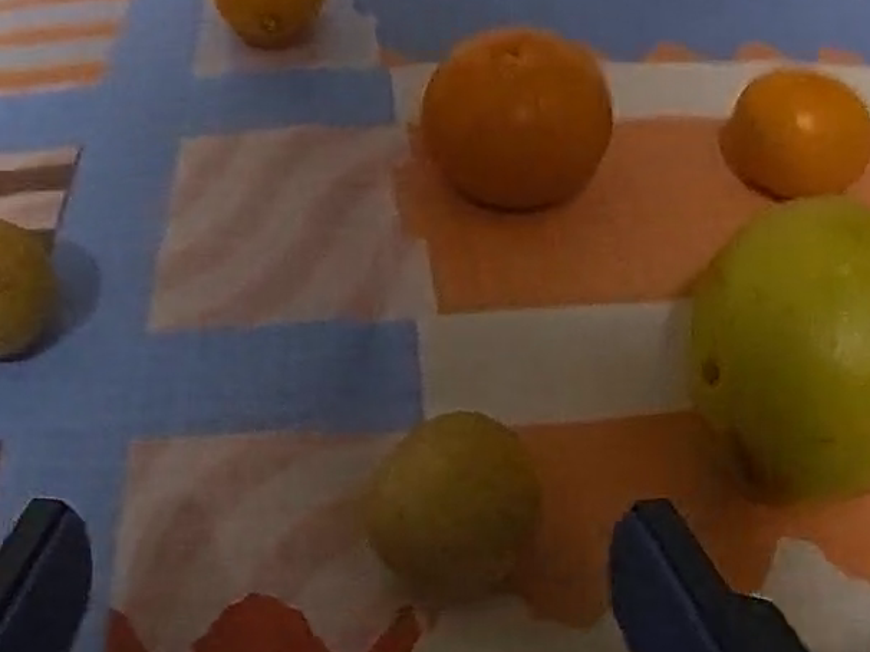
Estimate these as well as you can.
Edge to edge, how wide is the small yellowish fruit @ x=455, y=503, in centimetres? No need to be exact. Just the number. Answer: 3
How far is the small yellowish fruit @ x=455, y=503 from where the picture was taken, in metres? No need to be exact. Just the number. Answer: 0.12
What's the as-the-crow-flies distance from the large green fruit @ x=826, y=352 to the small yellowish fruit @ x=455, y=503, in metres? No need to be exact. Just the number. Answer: 0.06
